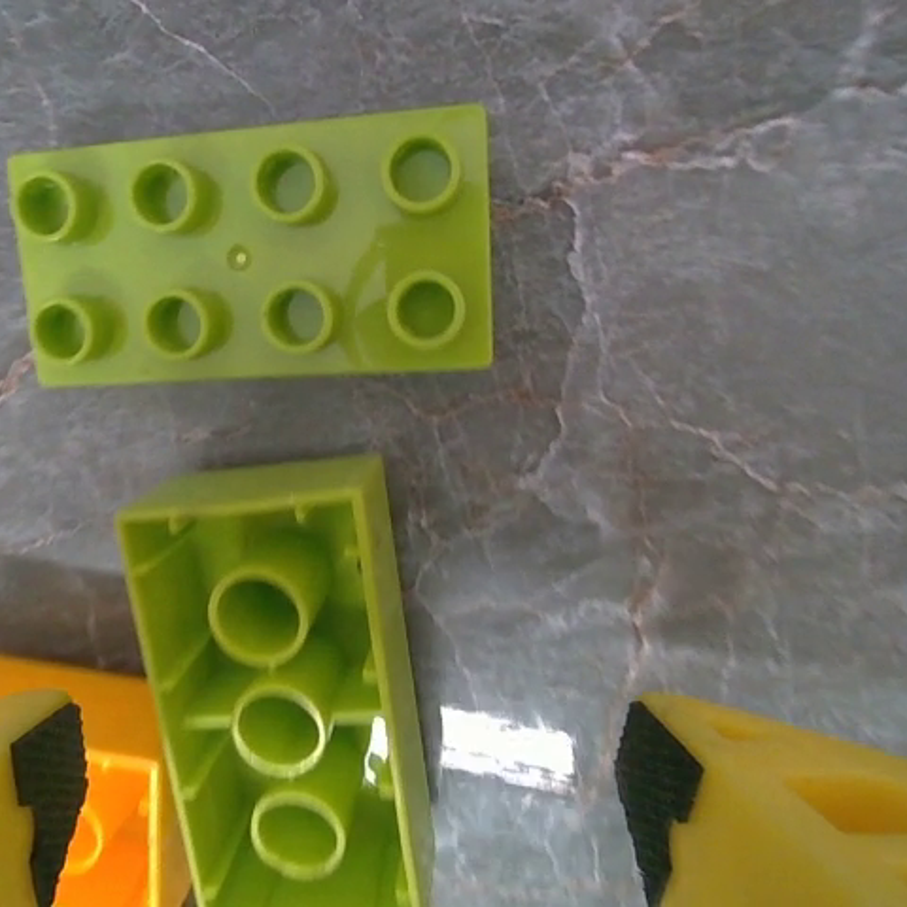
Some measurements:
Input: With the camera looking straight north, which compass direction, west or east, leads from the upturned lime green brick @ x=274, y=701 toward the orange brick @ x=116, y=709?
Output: west
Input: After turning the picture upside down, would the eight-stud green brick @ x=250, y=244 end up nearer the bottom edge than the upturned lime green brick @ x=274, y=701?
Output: yes
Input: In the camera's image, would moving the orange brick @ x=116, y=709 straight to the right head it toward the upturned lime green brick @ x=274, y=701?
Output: yes
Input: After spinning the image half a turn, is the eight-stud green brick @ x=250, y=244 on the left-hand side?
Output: no
